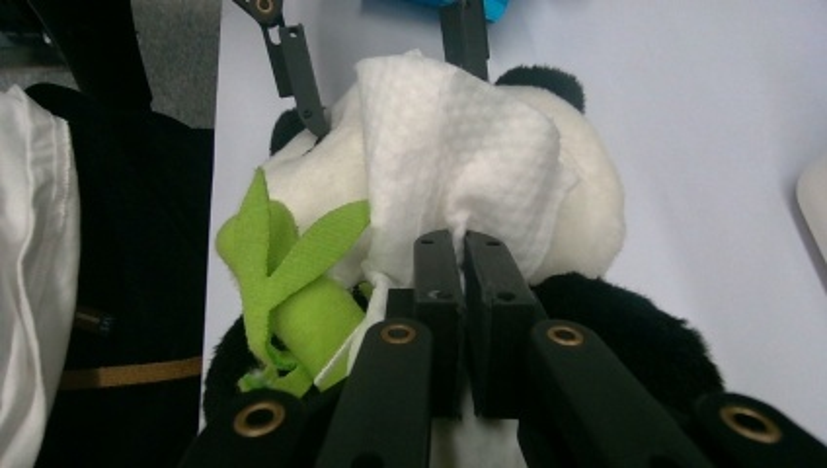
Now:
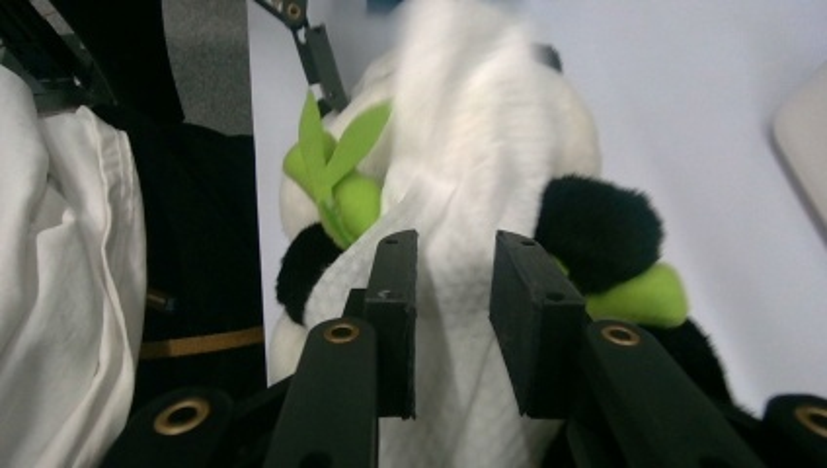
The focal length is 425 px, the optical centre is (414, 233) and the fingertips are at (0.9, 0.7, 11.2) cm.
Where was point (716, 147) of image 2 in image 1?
[735, 204]
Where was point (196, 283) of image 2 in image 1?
[137, 302]
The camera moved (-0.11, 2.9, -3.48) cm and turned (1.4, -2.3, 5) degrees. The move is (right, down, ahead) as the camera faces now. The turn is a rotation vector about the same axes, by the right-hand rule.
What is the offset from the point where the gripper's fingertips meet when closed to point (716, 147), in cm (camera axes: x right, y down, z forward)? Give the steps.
Same point in image 1: (735, 204)
Lens distortion: small
Corrected for the turn = (735, 204) rotated by (-1.4, 2.3, -5) degrees = (758, 184)
Shift in x = 758 - 716 = 42 px
Pixels from centre = 758 - 414 = 344 px
Depth = (focal length * move right - pixels from centre * move ahead) / shift = (425 * (-0.11) - 344 * (-3.48)) / 42 = (-46.75 - (-1197.12)) / 42 = 1150.37 / 42 = 27.4 cm
Right of the camera ~ 19.7 cm
Down from the camera ~ -5.6 cm
Offset = (right, down, depth) - fingertips = (19.7, -5.6, 27.4) - (0.9, 0.7, 11.2) = (18.8, -6.3, 16.2) cm
Would closing now pinch that exact spot? no
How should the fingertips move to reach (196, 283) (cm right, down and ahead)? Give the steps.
Same point in image 1: (137, 302)
Lens distortion: small
Corrected for the turn = (137, 302) rotated by (-1.4, 2.3, -5) degrees = (167, 334)
Shift in y = 334 - 283 = 51 px
Pixels from centre = 334 - 233 = 101 px
Depth = (focal length * move down - pixels from centre * move ahead) / shift = (425 * 2.9 - 101 * (-3.48)) / 51 = (1232.5 - (-351.48)) / 51 = 1583.98 / 51 = 31.1 cm
Right of the camera = (x - centre x) * depth / focal length = (196 - 414) * 31.1 / 425 = -16.0 cm
Down from the camera = (y - centre y) * depth / focal length = (283 - 233) * 31.1 / 425 = 3.7 cm
Offset = (right, down, depth) - fingertips = (-16.0, 3.7, 31.1) - (0.9, 0.7, 11.2) = (-16.9, 3.0, 19.9) cm
Would closing now pinch that exact spot? no
